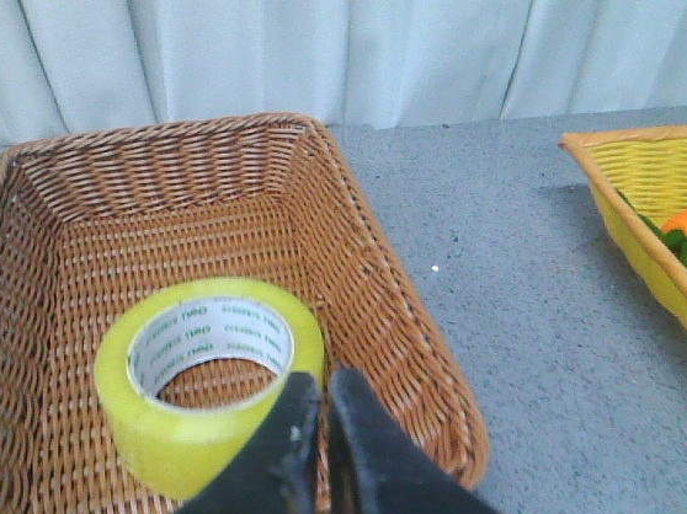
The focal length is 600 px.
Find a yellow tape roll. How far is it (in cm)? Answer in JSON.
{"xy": [196, 322], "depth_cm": 33.1}
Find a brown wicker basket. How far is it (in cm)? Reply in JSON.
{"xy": [90, 221], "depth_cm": 45.7}
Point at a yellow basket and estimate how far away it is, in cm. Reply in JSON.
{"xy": [661, 166], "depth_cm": 47.2}
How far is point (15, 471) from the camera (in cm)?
29.5
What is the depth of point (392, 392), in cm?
31.3
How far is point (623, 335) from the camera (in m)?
0.397
